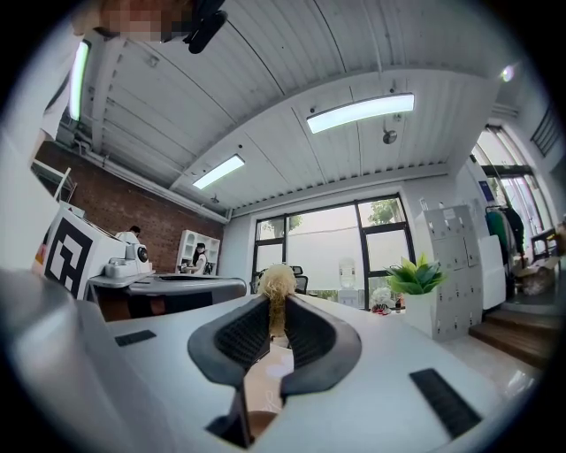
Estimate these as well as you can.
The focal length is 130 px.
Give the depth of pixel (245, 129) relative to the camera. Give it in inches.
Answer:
54.1 inches
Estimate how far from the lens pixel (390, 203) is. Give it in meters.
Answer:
2.268 meters
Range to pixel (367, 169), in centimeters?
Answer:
214.3 centimeters
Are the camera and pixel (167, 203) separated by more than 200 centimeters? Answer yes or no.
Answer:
yes
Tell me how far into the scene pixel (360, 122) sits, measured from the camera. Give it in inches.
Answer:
52.7 inches
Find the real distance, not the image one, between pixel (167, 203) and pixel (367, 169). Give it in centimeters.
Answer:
436.5 centimeters
